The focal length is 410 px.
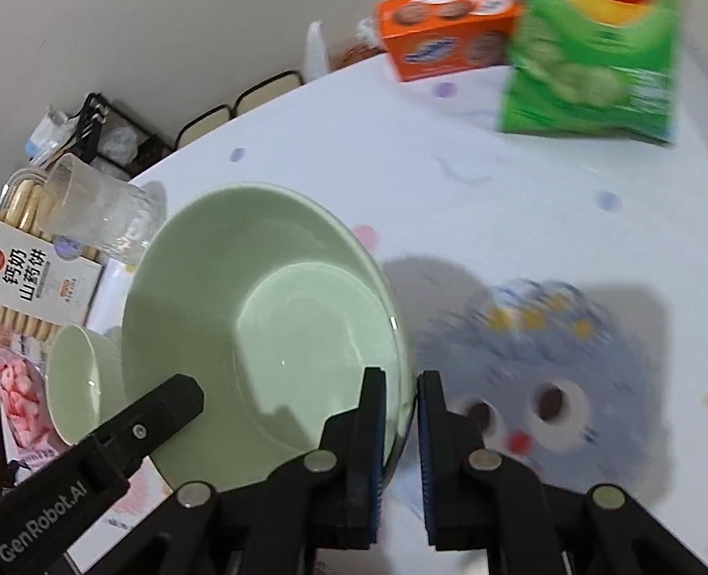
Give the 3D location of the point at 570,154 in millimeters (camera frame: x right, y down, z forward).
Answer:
(147, -92, 239)

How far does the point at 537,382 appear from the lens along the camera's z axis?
0.731ft

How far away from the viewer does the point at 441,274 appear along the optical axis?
25.9cm

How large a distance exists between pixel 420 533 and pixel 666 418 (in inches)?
6.85

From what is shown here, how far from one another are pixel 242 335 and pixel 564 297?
186mm

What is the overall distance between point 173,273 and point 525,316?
0.20m

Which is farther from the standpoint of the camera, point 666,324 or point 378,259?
point 378,259

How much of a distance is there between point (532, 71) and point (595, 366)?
18.7cm

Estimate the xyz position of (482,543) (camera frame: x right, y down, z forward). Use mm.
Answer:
(23, 49, 64)

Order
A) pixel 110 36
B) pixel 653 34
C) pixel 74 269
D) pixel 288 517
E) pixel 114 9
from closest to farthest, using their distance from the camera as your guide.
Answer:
pixel 288 517
pixel 653 34
pixel 74 269
pixel 114 9
pixel 110 36

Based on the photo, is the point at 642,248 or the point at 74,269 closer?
the point at 642,248

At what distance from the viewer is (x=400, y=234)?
0.903ft

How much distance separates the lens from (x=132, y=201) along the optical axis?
1.106ft

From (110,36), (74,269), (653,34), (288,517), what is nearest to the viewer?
(288,517)

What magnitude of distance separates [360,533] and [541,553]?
0.03 m

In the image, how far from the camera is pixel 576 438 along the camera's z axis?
20.6cm

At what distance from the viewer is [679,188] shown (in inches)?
8.05

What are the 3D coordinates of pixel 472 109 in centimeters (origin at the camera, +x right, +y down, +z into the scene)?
(8.6, -13.3, 27.4)

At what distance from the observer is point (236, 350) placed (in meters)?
0.18

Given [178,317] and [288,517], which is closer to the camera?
[288,517]

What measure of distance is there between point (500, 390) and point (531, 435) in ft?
0.11

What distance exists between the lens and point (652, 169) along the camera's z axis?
21.4cm

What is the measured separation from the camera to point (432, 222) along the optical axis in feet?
0.88
